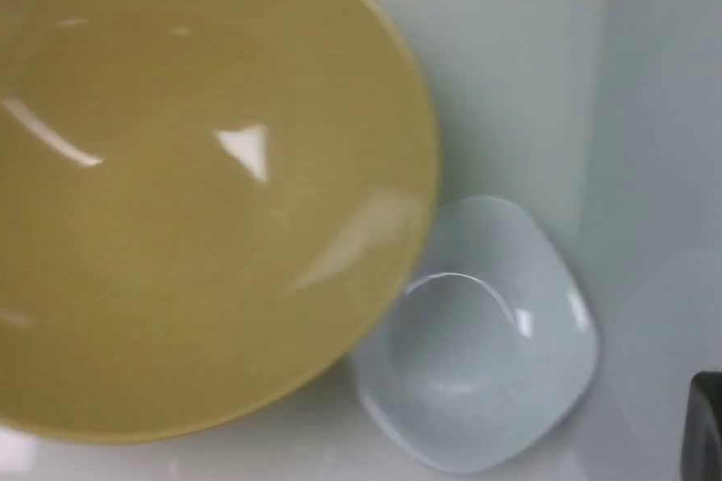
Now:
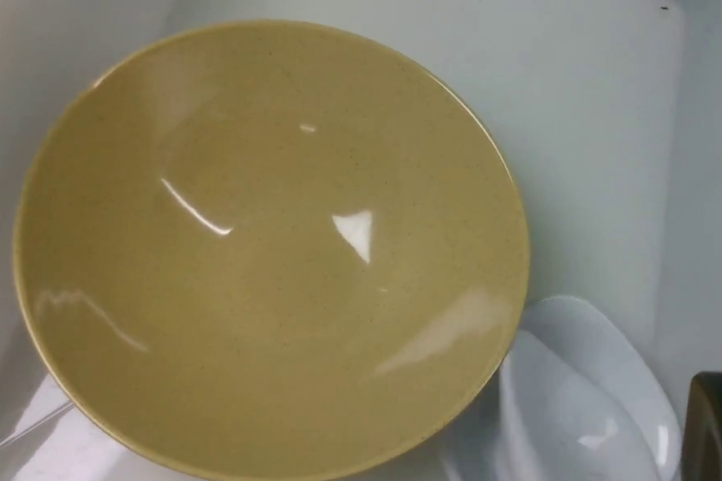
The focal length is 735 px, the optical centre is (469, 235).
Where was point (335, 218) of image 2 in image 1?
[222, 134]
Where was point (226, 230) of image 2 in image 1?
[94, 159]
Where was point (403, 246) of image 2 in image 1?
[301, 163]
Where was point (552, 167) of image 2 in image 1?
[466, 63]
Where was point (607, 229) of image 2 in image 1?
[530, 126]
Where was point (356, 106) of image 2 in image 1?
[227, 7]
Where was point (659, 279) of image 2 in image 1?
[588, 175]
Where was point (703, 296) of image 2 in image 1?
[631, 188]
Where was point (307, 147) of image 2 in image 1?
[179, 60]
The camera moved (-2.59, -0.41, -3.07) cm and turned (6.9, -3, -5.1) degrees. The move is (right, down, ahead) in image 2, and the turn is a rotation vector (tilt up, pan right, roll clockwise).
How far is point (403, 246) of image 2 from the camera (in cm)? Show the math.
Match in image 1: (301, 163)
Lens distortion: small
With the camera's turn undone = (301, 163) rotated by (-6.9, 3, 5.1) degrees = (345, 239)
Shift in x = 345 - 403 = -58 px
Pixels from centre = 345 - 469 = -124 px
Depth = (focal length * move right - pixels from centre * move ahead) / shift = (735 * (-2.59) - (-124) * (-3.07)) / (-58) = (-1903.65 - 380.68) / (-58) = -2284.33 / (-58) = 39.4 cm
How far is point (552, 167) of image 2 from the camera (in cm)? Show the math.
Match in image 1: (466, 63)
Lens distortion: small
With the camera's turn undone = (466, 63) rotated by (-6.9, 3, 5.1) degrees = (515, 156)
Shift in x = 515 - 552 = -37 px
Pixels from centre = 515 - 469 = 46 px
Depth = (focal length * move right - pixels from centre * move ahead) / shift = (735 * (-2.59) - 46 * (-3.07)) / (-37) = (-1903.65 - (-141.22)) / (-37) = -1762.43 / (-37) = 47.6 cm
